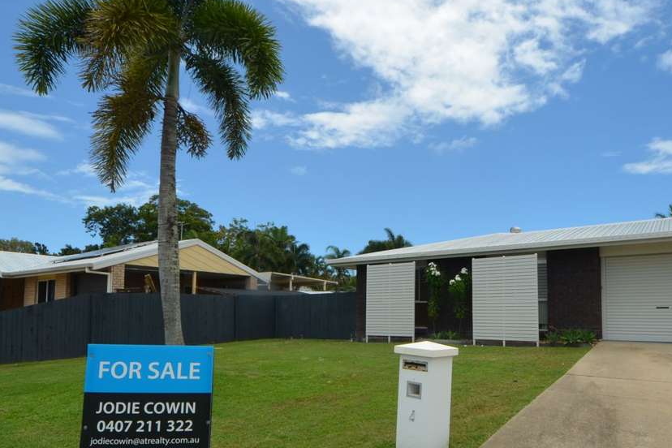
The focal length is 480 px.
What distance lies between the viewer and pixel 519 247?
13139mm

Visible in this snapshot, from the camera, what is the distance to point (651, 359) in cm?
808

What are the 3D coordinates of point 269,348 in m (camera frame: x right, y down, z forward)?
(-1.91, 3.89, 14.57)

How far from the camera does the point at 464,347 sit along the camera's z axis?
496 inches

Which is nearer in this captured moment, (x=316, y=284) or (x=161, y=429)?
(x=161, y=429)

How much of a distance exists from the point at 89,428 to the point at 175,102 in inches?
316

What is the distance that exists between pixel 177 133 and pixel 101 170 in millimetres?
1624

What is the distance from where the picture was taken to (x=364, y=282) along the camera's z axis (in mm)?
16777

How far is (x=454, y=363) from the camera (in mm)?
10101

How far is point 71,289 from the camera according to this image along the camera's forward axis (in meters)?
22.7

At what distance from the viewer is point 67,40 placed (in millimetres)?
10955

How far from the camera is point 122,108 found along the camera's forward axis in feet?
33.1

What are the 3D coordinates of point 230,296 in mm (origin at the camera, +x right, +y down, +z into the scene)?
(-3809, 2941, 18850)

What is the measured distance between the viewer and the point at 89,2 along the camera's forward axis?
10.9 metres

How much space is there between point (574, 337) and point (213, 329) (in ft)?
40.8

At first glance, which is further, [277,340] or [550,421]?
[277,340]

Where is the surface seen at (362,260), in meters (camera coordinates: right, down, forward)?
(1.04, 1.35, 16.35)

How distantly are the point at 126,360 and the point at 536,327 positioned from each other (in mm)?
11045

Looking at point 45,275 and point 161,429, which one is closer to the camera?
point 161,429

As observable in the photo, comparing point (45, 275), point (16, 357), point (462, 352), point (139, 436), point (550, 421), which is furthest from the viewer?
point (45, 275)

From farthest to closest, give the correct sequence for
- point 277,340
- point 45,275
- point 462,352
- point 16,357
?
1. point 45,275
2. point 277,340
3. point 16,357
4. point 462,352

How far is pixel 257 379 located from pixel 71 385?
3.19 meters

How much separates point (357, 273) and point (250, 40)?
909cm
